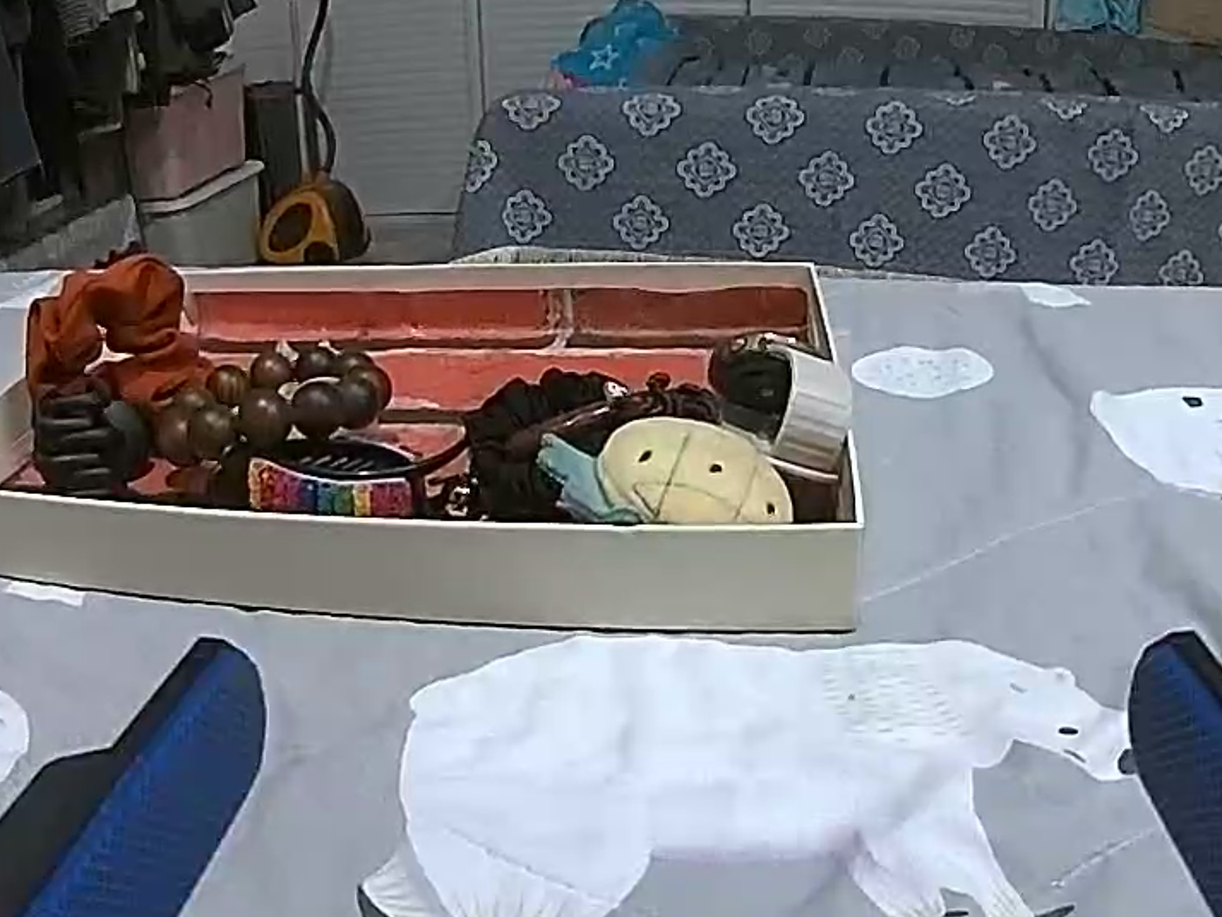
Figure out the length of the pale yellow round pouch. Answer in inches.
2.1 in
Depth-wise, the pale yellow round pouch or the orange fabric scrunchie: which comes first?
the pale yellow round pouch
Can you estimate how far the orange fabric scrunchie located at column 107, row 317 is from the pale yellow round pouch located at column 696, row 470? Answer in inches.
9.8 in
